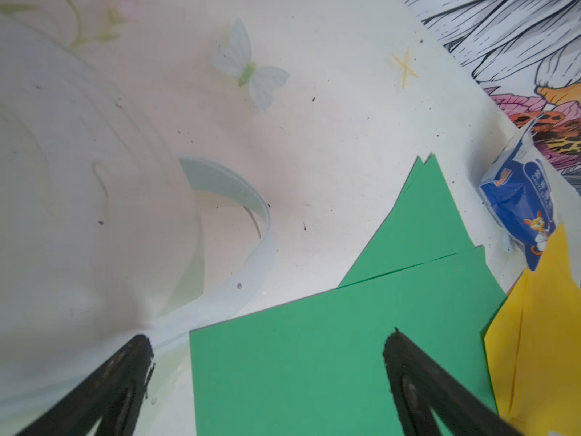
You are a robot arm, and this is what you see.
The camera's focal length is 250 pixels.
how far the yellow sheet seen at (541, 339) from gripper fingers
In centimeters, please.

43.0 cm.

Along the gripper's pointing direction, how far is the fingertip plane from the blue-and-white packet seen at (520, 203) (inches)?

6.2 in.

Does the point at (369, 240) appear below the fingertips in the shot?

No.

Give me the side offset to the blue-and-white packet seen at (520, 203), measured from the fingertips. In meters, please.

Right by 0.246 m.

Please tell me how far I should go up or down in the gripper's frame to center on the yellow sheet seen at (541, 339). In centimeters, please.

Down by 19.5 cm.

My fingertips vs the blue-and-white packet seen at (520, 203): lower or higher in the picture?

Lower.

